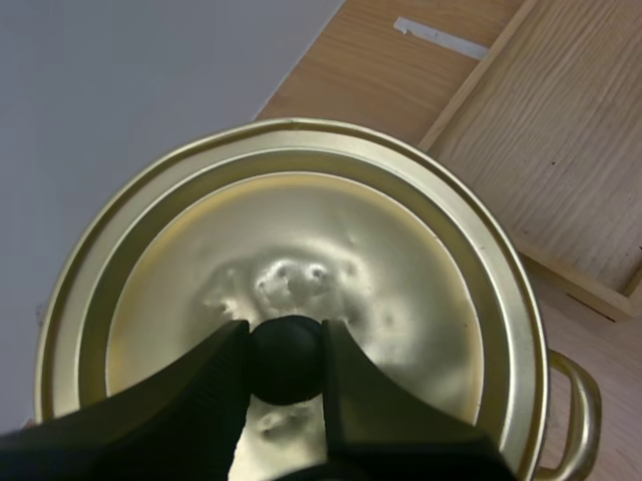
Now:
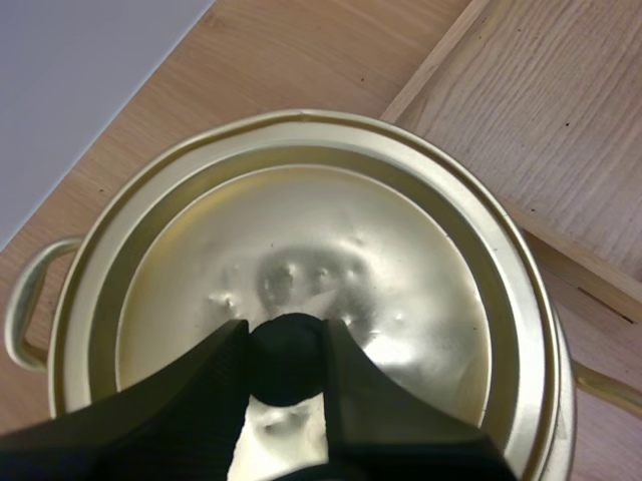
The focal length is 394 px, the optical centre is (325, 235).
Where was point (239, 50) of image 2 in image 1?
hidden
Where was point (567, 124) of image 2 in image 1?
[553, 163]
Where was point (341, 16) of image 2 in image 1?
[374, 88]
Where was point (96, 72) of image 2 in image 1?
hidden
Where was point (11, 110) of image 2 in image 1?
hidden
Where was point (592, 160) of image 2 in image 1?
[574, 191]
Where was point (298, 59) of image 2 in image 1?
hidden
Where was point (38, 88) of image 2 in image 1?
hidden
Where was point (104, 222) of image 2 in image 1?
moved
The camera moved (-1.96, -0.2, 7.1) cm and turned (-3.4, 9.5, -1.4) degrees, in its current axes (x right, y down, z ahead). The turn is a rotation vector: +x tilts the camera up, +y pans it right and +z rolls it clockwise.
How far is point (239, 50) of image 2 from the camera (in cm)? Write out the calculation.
Same point in image 1: hidden, so can't triangulate
Depth ~ 24.6 cm
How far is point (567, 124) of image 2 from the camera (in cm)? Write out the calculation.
Same point in image 1: (553, 163)
Lens distortion: small
Without the rotation = (553, 163) rotated by (3.4, -9.5, 1.4) degrees = (477, 150)
Disparity in x = 477 - 567 = -90 px
Pixels from centre = 477 - 325 = 152 px
Depth = (focal length * move right - pixels from centre * move ahead) / disparity = (394 * (-1.96) - 152 * 7.1) / (-90) = (-772.24 - 1079.2) / (-90) = -1851.44 / (-90) = 20.6 cm
